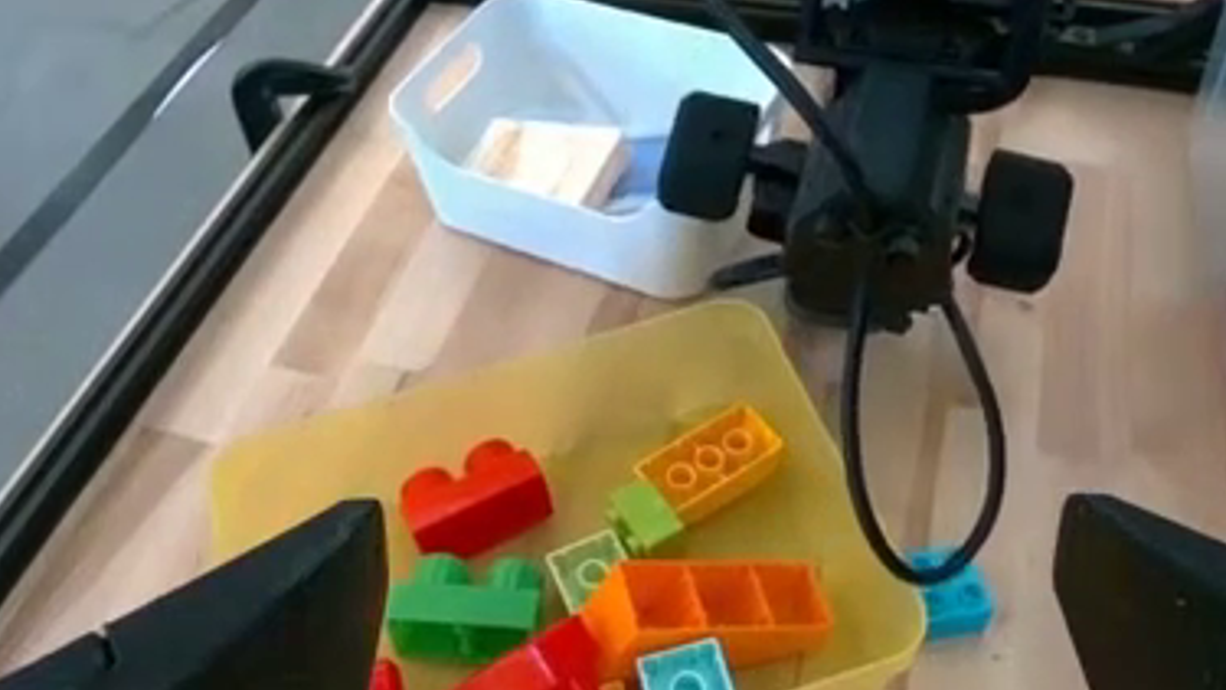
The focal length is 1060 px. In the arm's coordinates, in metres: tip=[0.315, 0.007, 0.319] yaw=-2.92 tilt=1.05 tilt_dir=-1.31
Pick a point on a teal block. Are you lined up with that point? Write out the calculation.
Teal block: pixel (684, 685)
Spot straight below the gripper: below the image
Gap right in the image ≈ -0.008 m
Gap up in the image ≈ 0.105 m
Image right, in the arm's axes = (cos(yaw), sin(yaw)) = (cos(-2.92), sin(-2.92)) = (-0.976, -0.220)
Image up, in the arm's axes = (-sin(yaw), cos(yaw)) = (0.220, -0.976)
Move = gap right × image right + gap up × image up = -0.008 × (-0.976, -0.220) + 0.105 × (0.220, -0.976) = (0.031, -0.101) m
Goal = tip + move = (0.315, 0.007) + (0.031, -0.101) = (0.346, -0.094) m
Length of the move = √(0.031² + (-0.101)²) = 0.106 m
Lined up (within 0.02 m)? 0.106 ≥ 0.02, so no
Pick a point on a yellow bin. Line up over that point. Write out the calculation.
Yellow bin: pixel (593, 403)
Spot straight below the gripper: below the image
Gap right in the image ≈ -0.049 m
Gap up in the image ≈ 0.255 m
Image right, in the arm's axes = (cos(yaw), sin(yaw)) = (cos(-2.92), sin(-2.92)) = (-0.976, -0.220)
Image up, in the arm's axes = (-sin(yaw), cos(yaw)) = (0.220, -0.976)
Move = gap right × image right + gap up × image up = -0.049 × (-0.976, -0.220) + 0.255 × (0.220, -0.976) = (0.104, -0.238) m
Goal = tip + move = (0.315, 0.007) + (0.104, -0.238) = (0.419, -0.231) m
Length of the move = √(0.104² + (-0.238)²) = 0.260 m
Lined up to begin with (within 0.02 m)? 0.260 ≥ 0.02, so no
